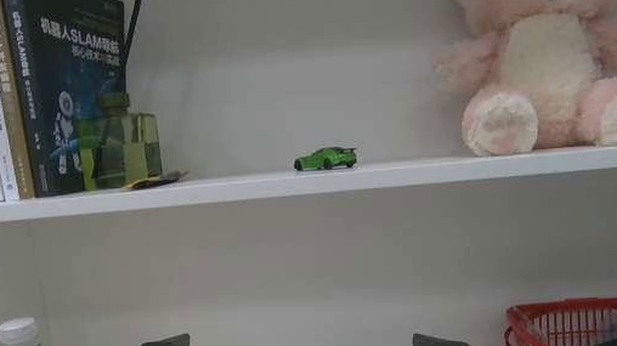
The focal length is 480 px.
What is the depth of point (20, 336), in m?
0.541
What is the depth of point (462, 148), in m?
0.669
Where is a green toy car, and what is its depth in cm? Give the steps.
Pixel: (324, 157)
Opposite edges: (295, 161), (357, 156)
Apparent size = sqrt((357 - 295)^2 + (161 - 156)^2) = 62 px
True size: about 7.5 cm
Depth = focal length * true size / apparent size = 480 * 7.5 / 62 = 58.1 cm
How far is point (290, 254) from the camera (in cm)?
71.9
